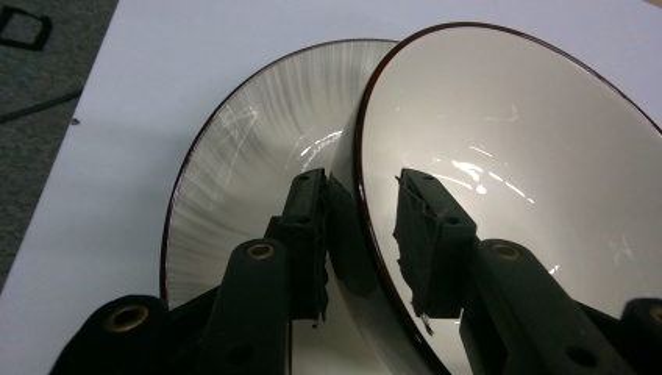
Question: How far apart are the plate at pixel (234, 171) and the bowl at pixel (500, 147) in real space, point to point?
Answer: 11.7 cm

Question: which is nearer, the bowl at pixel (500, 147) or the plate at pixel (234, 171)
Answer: the plate

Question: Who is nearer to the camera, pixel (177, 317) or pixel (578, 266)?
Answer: pixel (177, 317)

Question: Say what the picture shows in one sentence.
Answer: A black gripper has its fingers on either side of the rim of a pale bowl that leans over another pale dish on a white surface.

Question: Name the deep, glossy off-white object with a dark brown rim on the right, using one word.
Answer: Bowl

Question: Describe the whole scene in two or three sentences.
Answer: Two glossy, pale dishes with dark brown rims rest on a white surface, with the deeper one on the right tilted and overlapping the shallower one on the left. The black fingers of a gripper reach in from the bottom, one on each side of the right dish's rim. A patch of grey floor shows at the upper left.

